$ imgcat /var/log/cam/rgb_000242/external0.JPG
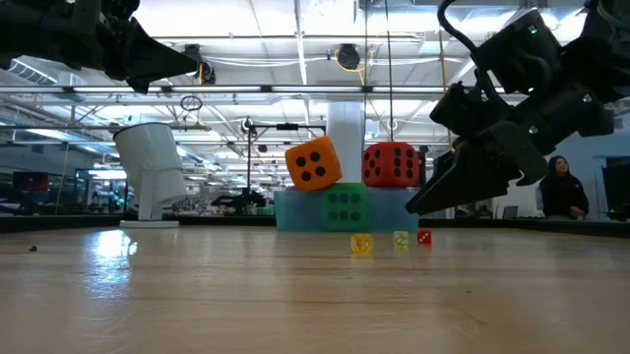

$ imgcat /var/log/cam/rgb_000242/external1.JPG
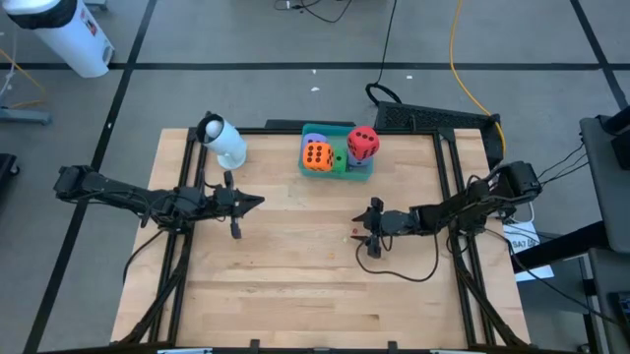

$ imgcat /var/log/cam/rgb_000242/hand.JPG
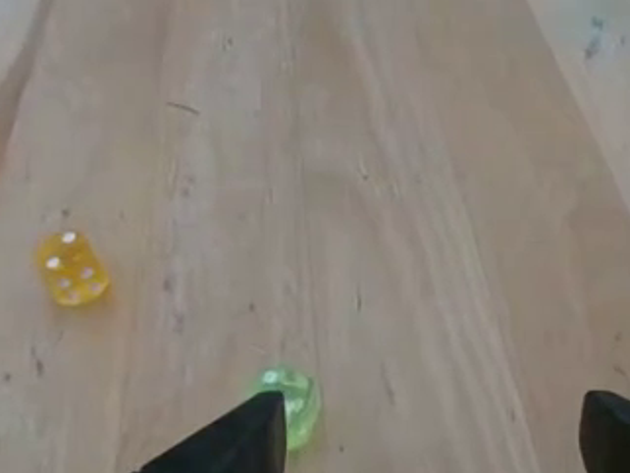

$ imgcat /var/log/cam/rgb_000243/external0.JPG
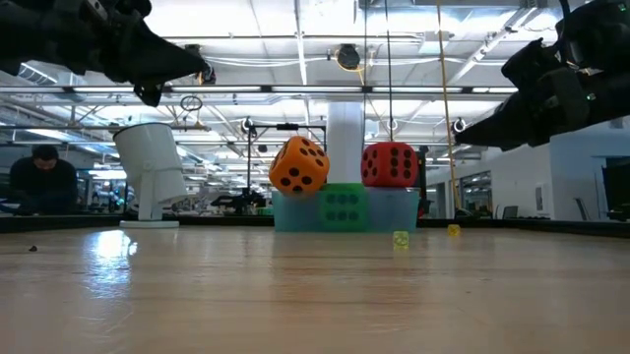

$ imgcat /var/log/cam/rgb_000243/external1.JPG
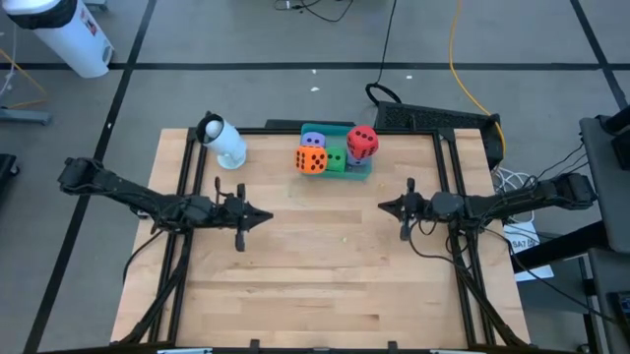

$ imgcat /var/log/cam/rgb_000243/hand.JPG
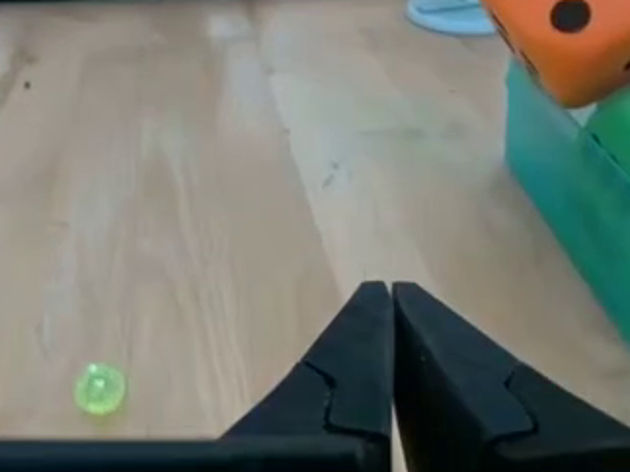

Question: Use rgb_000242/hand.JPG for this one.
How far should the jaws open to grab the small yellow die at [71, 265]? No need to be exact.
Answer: It measures about 14 mm.

